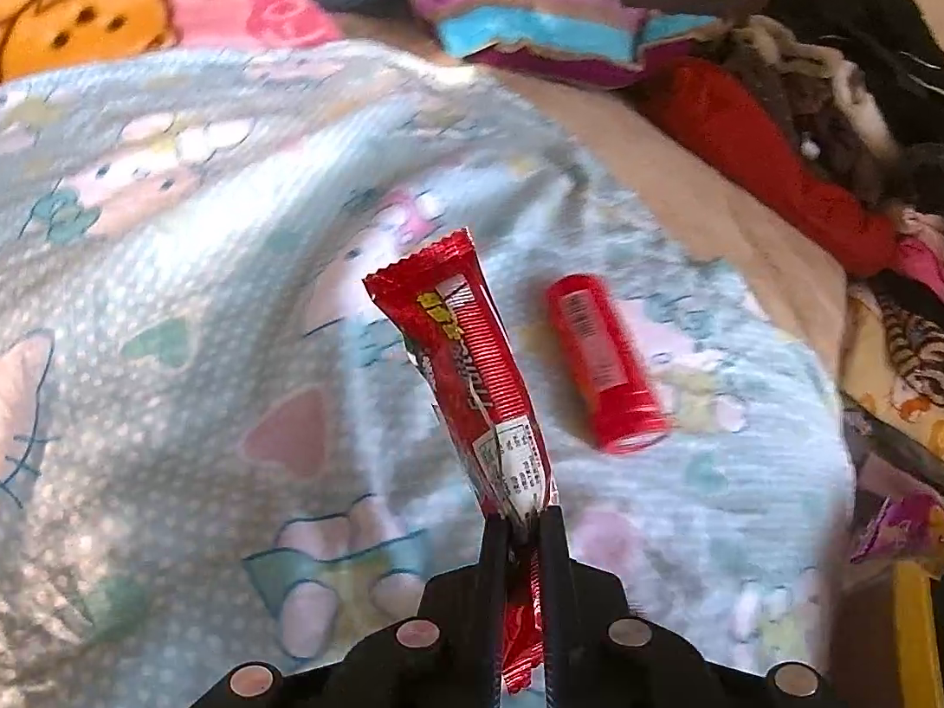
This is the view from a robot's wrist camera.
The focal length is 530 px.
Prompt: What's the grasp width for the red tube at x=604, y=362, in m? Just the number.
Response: 0.034

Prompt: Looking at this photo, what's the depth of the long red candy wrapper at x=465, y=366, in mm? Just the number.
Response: 122

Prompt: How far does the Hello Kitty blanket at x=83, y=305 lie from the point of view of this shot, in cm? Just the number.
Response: 14.6

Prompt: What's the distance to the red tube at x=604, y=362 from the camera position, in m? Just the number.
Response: 0.244

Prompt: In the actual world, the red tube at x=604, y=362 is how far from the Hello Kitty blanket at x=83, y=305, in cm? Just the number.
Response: 22.3

